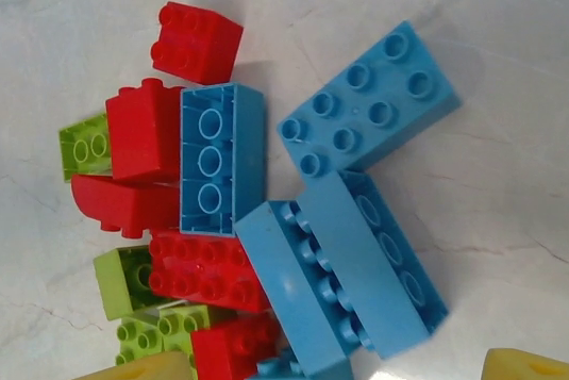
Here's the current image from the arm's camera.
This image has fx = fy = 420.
**Suppose a robot drags the green brick at x=122, y=268 a little to the left. Relative to the image, is that toward the centre or away from the centre?
A) toward the centre B) away from the centre**
B)

**If you push the red block at x=196, y=48 toward the centre of the photo, on which side of it are you, left or right?
A) left B) right**
A)

**With x set to the light blue brick at x=223, y=116's center column, would img[:, :x] contain the green brick at x=122, y=268's center?
A) no B) yes**
B)

